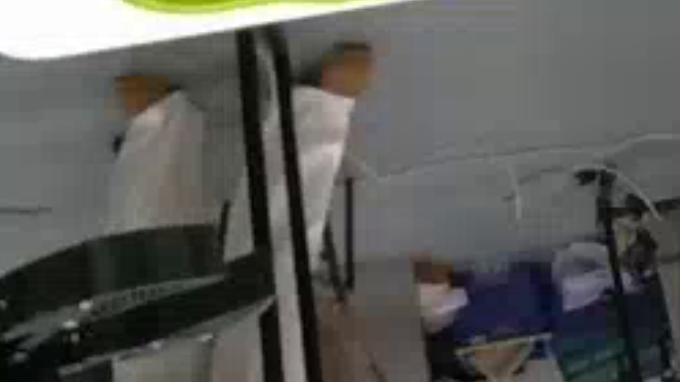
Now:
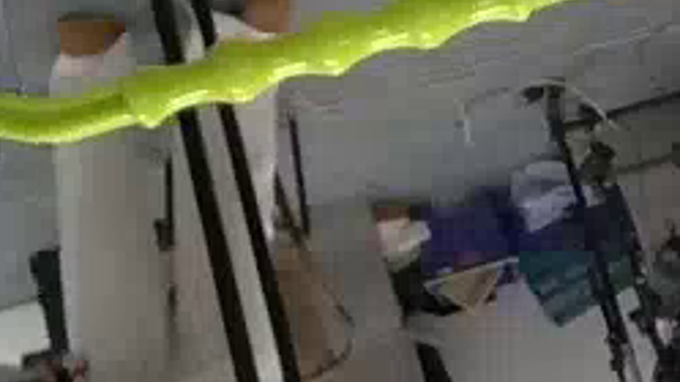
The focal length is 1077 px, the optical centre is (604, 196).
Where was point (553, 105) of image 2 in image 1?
[602, 190]
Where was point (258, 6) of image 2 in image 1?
[336, 71]
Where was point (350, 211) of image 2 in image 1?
[394, 270]
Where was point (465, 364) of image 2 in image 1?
out of view
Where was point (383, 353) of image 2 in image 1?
out of view
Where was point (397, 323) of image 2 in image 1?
out of view
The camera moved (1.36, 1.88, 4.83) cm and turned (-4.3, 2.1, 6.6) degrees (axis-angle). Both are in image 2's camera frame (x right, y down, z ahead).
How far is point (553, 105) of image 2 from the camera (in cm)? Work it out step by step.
Match in image 1: (602, 190)
Lens distortion: small
With the camera's turn undone = (602, 190) rotated by (4.3, -2.1, -6.6) degrees = (557, 112)
Disparity in y = 112 - 105 = 7 px, too small to triangulate
Depth ≈ 344.8 cm
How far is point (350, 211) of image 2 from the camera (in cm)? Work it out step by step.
Match in image 1: (394, 270)
Lens distortion: small
With the camera's turn undone = (394, 270) rotated by (4.3, -2.1, -6.6) degrees = (359, 216)
Disparity in x = 359 - 350 = 9 px, too small to triangulate
Depth ≈ 391.5 cm
